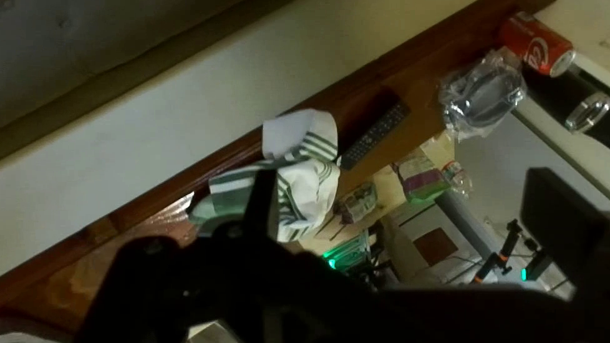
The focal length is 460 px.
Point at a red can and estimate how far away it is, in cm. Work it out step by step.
Pixel: (537, 45)
Endpoints: (503, 22), (569, 67)
Span in the image = sqrt((569 - 503)^2 + (67 - 22)^2) = 80 px
True span ≈ 13.2 cm
Distance = focal length * true span / span in the image = 460 * 13.2 / 80 = 75.9 cm
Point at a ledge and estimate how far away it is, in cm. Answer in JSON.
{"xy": [415, 52], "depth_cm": 76.5}
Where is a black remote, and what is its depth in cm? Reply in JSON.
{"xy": [377, 136], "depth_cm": 80.5}
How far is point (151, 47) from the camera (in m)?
0.925
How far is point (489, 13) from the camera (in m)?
0.779
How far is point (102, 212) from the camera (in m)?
0.809
